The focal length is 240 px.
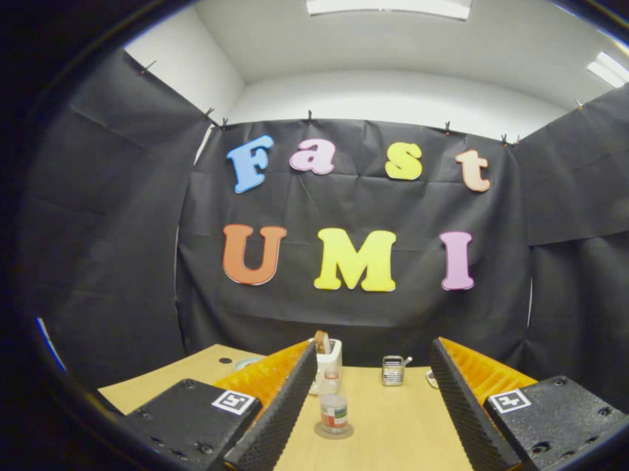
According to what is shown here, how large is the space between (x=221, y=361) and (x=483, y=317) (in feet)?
3.872

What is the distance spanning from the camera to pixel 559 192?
2.221 feet

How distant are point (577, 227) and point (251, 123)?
2018mm

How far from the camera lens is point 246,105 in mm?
1680

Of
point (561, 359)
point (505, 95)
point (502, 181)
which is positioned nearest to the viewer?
point (561, 359)

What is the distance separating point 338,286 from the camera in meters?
1.013

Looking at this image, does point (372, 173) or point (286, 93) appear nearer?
point (372, 173)

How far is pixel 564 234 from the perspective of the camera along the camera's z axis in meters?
0.632

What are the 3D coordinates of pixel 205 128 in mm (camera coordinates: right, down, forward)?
(-847, -885, 1467)

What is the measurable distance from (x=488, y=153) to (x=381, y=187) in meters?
0.739

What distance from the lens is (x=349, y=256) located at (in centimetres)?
104.8

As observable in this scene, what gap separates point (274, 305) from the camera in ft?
3.427

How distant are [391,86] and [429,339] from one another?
1.973 m

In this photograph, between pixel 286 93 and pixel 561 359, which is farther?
pixel 286 93

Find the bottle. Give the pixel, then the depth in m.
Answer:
[334,405], 0.397 m

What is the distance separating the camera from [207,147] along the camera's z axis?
4.773 ft

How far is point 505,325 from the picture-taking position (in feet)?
2.575

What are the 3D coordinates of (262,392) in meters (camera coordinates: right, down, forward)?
(-0.030, 0.079, 0.087)
